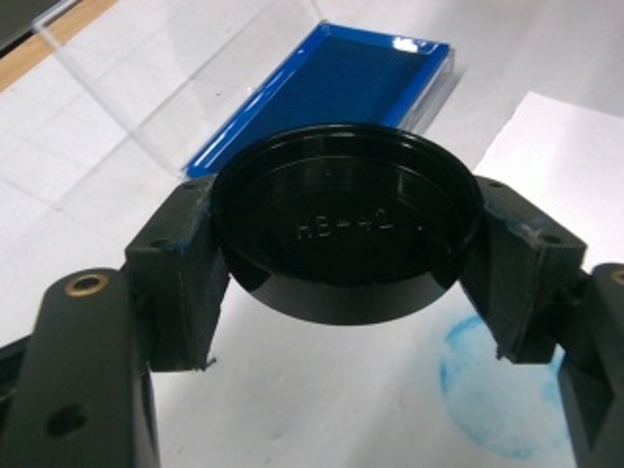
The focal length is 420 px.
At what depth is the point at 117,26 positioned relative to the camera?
354 millimetres

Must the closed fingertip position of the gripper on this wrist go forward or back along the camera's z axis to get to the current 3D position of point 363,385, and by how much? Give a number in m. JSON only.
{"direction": "forward", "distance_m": 0.047}

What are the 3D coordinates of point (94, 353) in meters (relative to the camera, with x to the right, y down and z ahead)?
(-0.027, 0.015, 0.054)

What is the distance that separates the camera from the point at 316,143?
0.314 feet

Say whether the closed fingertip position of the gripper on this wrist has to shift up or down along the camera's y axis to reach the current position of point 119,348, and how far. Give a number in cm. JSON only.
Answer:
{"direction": "down", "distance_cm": 1.9}

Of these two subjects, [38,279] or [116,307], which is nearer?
[116,307]

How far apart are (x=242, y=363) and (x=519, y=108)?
18.2cm

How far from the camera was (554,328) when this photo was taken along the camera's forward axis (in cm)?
7.2

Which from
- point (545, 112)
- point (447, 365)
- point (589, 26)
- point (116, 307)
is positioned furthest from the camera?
point (589, 26)

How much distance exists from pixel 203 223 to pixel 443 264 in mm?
45

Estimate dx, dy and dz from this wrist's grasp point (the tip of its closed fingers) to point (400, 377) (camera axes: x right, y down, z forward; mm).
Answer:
(26, 57, 46)

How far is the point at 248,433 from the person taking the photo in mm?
153

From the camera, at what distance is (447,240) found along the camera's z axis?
87mm

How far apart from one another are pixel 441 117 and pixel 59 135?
0.801ft

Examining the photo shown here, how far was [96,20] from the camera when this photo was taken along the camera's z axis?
0.369 m

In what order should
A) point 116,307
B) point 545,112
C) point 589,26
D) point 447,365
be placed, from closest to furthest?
point 116,307
point 447,365
point 545,112
point 589,26

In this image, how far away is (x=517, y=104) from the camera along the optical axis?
0.215 metres

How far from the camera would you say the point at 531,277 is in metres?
0.070

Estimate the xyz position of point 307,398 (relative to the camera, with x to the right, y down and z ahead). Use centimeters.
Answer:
(-0.2, 6.1, 15.6)

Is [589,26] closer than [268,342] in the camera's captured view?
No

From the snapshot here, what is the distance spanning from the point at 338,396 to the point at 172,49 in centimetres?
27.9

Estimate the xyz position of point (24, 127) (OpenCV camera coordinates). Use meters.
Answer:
(-0.201, -0.074, 0.296)

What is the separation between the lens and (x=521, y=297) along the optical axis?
0.073 meters

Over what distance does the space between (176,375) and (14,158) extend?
0.206m

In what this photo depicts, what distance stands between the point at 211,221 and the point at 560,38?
247mm

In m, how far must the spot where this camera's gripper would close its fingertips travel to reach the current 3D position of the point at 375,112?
0.123

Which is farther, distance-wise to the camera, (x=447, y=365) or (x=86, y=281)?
(x=447, y=365)
